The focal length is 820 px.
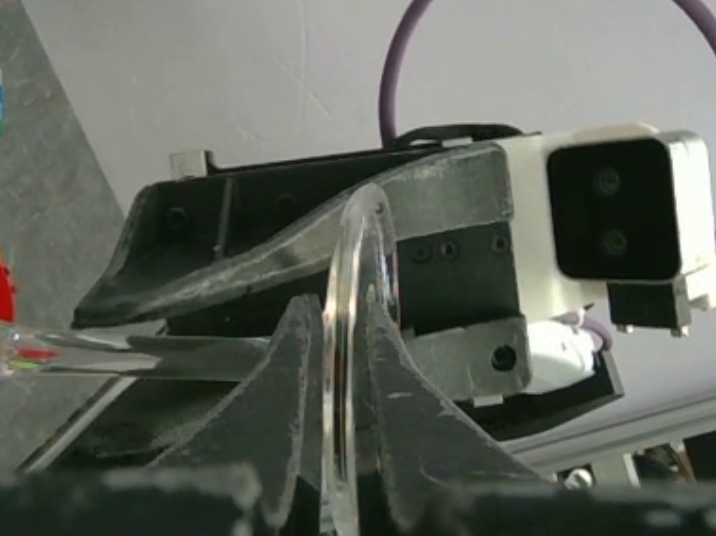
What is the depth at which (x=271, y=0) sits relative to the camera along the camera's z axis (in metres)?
0.836

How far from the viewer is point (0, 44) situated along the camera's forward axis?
79.2cm

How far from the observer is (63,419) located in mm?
713

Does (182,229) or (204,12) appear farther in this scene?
(204,12)

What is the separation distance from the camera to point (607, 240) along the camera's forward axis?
9.38 inches

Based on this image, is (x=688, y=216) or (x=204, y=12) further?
(x=204, y=12)

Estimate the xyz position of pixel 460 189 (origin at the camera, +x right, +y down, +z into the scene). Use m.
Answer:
(0.028, -0.021, 0.220)

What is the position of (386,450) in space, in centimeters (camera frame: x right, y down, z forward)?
(0.3, 1.7, 8.0)

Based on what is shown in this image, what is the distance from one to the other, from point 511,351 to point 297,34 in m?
0.678

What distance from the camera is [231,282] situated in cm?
17.0

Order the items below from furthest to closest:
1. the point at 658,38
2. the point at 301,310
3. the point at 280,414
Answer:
the point at 658,38
the point at 301,310
the point at 280,414

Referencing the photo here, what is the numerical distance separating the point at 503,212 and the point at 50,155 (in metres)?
0.688

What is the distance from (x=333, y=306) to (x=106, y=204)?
2.628 feet

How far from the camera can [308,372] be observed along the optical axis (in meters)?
0.104

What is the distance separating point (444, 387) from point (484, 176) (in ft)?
0.191

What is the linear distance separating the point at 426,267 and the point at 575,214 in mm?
48

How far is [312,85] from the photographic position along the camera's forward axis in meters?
0.857

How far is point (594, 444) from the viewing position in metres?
0.930

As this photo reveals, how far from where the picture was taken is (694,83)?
0.786 meters

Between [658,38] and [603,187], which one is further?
[658,38]

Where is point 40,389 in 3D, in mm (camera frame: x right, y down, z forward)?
(-269, 103, 701)

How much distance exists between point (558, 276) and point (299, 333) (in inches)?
5.57

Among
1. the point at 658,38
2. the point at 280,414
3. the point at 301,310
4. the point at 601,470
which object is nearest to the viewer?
the point at 280,414
